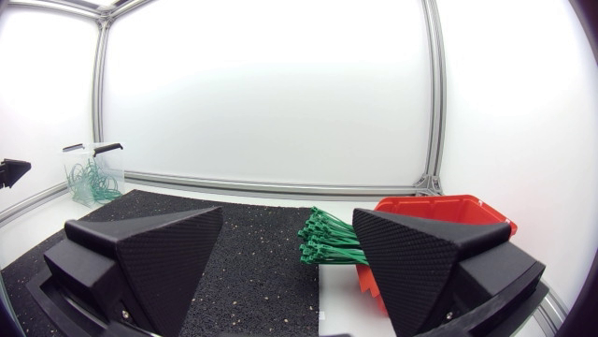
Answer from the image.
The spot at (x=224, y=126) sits 64 centimeters from the camera.
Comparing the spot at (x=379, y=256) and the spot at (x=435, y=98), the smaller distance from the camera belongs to the spot at (x=379, y=256).
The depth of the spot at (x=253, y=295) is 24 centimeters.
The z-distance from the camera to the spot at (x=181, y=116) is 65 centimeters.
